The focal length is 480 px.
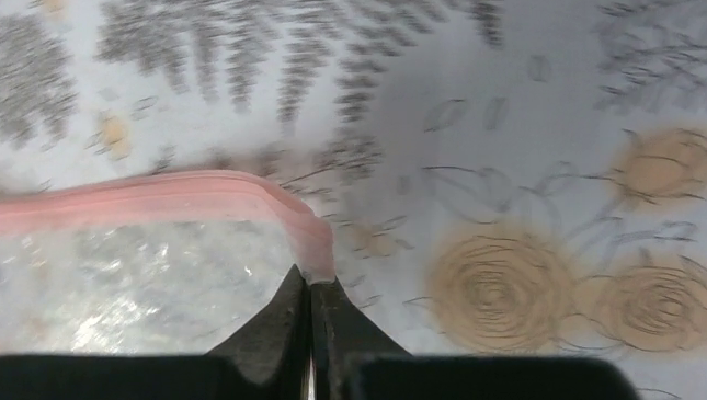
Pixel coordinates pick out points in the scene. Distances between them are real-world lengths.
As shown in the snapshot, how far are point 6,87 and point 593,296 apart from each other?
0.237 meters

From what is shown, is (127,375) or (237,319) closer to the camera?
(127,375)

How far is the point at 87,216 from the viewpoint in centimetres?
19.9

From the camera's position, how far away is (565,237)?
0.136 m

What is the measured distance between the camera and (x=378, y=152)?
14.7 centimetres

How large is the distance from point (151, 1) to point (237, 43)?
36 millimetres

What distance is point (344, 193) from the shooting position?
0.155 metres

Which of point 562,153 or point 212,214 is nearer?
point 562,153

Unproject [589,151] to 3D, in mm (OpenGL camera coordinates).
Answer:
(61, 12, -128)

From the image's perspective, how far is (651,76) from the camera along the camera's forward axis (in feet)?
0.390

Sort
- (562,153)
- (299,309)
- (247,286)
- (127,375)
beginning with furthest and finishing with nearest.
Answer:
(247,286) → (562,153) → (299,309) → (127,375)

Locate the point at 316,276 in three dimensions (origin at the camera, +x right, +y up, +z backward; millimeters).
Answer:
(-10, -21, -127)

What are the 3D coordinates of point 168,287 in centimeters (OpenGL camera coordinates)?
(-7.9, -3.7, -19.5)

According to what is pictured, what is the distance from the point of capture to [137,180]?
183 mm

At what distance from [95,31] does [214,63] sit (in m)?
0.053

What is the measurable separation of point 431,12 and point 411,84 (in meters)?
0.020

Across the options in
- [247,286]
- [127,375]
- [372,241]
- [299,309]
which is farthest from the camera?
[247,286]

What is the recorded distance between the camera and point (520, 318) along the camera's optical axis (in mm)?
148

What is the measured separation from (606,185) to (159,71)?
146mm

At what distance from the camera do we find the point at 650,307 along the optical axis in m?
0.135

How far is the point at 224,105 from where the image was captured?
0.160 m

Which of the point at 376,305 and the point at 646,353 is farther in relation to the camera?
the point at 376,305

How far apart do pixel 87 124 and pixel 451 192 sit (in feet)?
0.475
